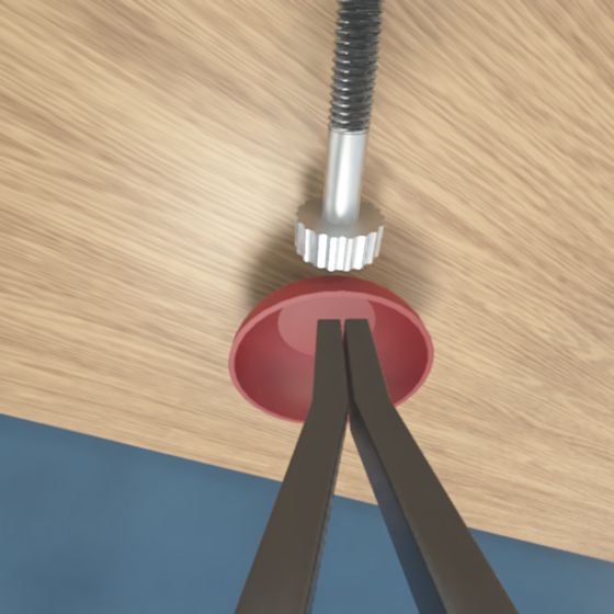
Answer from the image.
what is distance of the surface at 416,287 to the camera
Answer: Approx. 8.7in.
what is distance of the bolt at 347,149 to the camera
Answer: Approx. 5.6in.
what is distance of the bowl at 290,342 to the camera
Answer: Approx. 9.5in.
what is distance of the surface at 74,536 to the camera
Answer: Approx. 17.0in.
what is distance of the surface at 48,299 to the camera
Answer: Approx. 8.6in.
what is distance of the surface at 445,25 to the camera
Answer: Approx. 5.5in.
